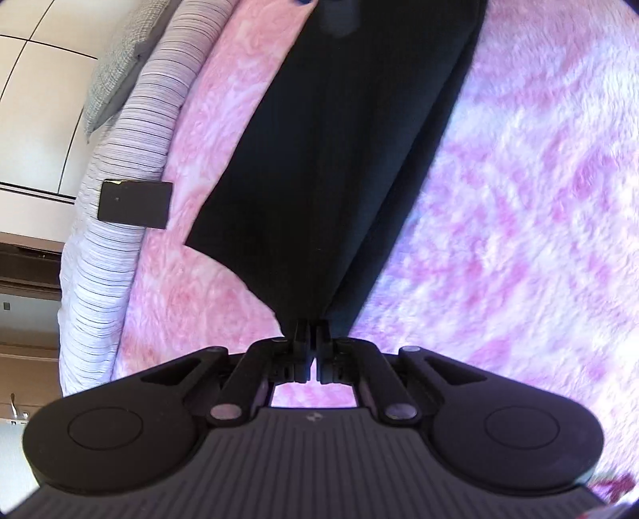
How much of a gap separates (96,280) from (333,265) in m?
0.48

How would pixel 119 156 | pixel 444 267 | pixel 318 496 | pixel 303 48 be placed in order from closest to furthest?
pixel 318 496
pixel 444 267
pixel 303 48
pixel 119 156

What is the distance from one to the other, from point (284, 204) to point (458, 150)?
0.13 m

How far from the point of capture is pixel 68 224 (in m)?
1.28

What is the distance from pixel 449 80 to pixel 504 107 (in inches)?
1.62

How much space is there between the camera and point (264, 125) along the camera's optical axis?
25.3 cm

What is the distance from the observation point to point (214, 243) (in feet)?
0.91

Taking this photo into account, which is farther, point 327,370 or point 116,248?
point 116,248

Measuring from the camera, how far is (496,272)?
5.10 inches

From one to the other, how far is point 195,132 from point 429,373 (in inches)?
17.34

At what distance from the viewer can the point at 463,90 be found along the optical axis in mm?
145

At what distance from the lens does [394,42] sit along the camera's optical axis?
17.1cm

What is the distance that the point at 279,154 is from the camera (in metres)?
0.24

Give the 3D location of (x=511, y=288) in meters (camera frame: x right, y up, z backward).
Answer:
(0.095, -0.013, -0.123)

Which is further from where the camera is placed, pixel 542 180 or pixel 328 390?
pixel 328 390

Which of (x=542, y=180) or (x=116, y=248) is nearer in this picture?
(x=542, y=180)

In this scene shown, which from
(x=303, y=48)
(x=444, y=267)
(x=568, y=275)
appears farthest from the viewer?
(x=303, y=48)

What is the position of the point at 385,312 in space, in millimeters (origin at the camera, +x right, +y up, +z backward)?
(40, -30, -169)

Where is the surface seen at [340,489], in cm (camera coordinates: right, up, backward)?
(0.4, -4.0, -4.1)

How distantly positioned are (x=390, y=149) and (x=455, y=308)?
0.332 ft

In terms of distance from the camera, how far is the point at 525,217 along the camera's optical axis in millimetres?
121

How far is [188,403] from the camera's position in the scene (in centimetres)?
6.5

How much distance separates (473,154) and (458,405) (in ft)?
0.45
